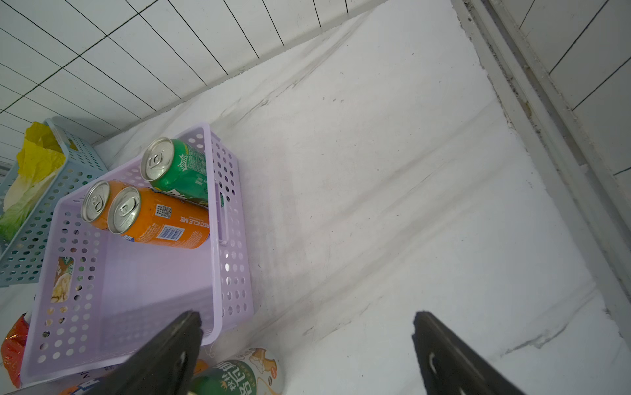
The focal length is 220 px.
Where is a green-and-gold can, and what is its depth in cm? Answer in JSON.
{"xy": [174, 163], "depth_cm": 26.3}
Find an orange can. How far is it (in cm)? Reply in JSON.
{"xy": [150, 217], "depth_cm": 26.2}
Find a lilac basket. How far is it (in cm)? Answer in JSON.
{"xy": [134, 283], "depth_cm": 38.1}
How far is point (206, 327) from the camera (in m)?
0.311
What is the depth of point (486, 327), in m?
0.210
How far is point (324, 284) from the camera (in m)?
0.272
